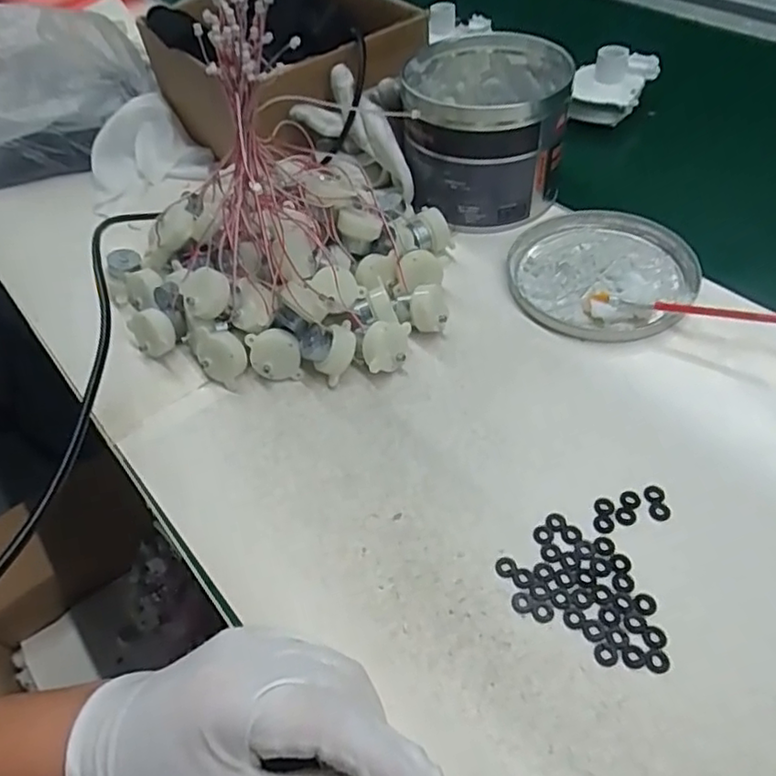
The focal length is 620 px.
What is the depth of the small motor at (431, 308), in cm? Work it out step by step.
Edge pixels: (429, 284), (429, 333)
True size: about 3.3 cm
Size in pixels = 333 - 284 = 49 px
Distance = focal length * true size / size in pixels = 620 * 3.3 / 49 = 41.8 cm
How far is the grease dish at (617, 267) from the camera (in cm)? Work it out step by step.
Edge pixels: (507, 276), (702, 276)
True size: about 14.2 cm
Size in pixels = 702 - 507 = 195 px
Distance = focal length * true size / size in pixels = 620 * 14.2 / 195 = 45.1 cm
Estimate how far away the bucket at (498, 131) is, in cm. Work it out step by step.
Edge pixels: (485, 32), (484, 232)
True size: about 16.3 cm
Size in pixels = sqrt((485 - 484)^2 + (232 - 32)^2) = 200 px
Distance = focal length * true size / size in pixels = 620 * 16.3 / 200 = 50.5 cm
